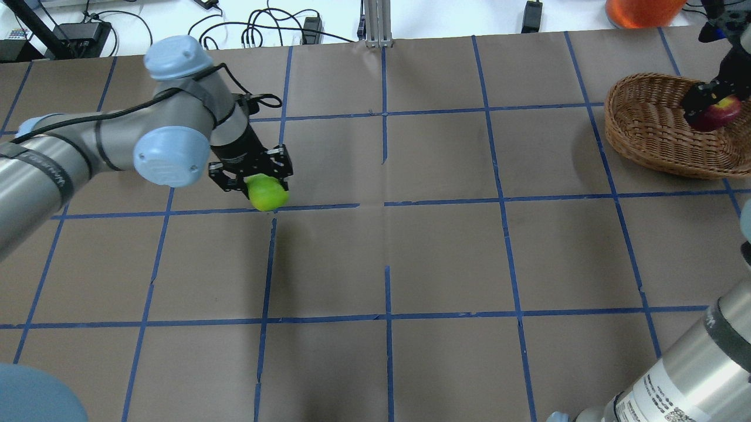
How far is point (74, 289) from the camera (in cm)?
84.2
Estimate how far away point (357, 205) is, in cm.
89.0
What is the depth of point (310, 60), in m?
1.066
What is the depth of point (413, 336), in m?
0.769
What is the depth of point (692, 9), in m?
1.160
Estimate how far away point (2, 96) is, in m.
1.081
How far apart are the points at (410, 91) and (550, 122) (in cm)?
33.4
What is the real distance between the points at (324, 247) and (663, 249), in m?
0.675
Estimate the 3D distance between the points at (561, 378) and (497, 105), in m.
0.605
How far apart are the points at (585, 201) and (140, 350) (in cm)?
94.0
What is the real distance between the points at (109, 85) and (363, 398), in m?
1.006
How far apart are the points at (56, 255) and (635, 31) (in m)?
1.461
